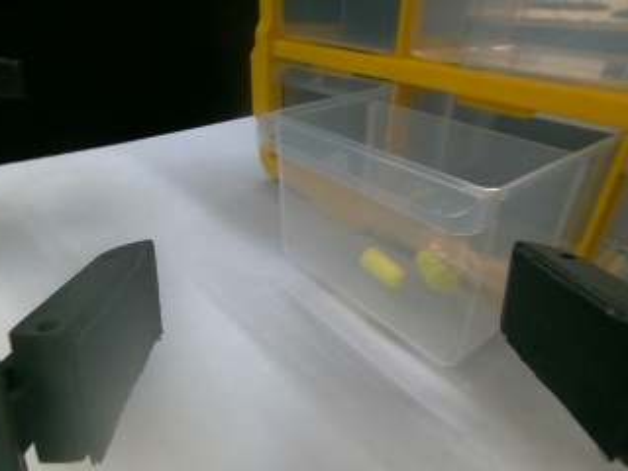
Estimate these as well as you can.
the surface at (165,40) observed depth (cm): 67
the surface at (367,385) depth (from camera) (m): 0.19
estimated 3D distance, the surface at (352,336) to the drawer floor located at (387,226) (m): 0.08
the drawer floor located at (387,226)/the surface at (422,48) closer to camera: drawer floor located at (387,226)
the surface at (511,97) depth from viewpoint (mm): 204
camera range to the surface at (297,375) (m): 0.20
